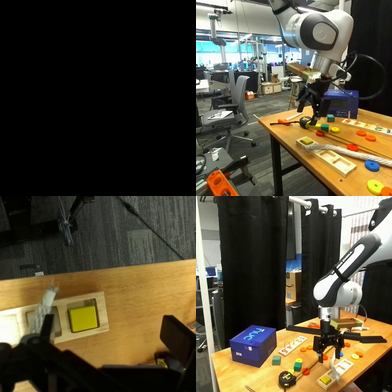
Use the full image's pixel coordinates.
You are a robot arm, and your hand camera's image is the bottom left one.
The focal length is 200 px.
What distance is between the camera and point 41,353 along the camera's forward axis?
0.10 meters

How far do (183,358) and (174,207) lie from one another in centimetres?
142.5

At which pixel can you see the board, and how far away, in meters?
[104, 313], 0.261 meters

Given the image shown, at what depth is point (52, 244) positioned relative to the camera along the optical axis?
1.11 meters

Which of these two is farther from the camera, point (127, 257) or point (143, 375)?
point (127, 257)

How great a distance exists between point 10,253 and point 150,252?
2.802 feet

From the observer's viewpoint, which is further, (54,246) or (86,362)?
(54,246)

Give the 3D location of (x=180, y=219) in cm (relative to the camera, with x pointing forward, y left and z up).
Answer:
(138.0, -52.4, 48.0)

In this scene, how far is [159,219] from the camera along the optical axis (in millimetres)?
1329

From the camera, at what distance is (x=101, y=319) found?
0.26 m

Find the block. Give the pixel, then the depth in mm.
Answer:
[83,319], 248 mm

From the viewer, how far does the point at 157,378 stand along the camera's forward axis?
0.304 ft

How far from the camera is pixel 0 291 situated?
229mm

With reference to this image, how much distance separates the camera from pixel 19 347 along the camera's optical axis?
0.11 metres

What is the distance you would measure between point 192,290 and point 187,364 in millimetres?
248

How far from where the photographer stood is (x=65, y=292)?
256mm

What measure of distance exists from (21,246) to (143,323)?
3.119 feet

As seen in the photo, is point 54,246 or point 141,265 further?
point 54,246

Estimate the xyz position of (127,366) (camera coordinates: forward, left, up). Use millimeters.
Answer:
(102, -14, -36)
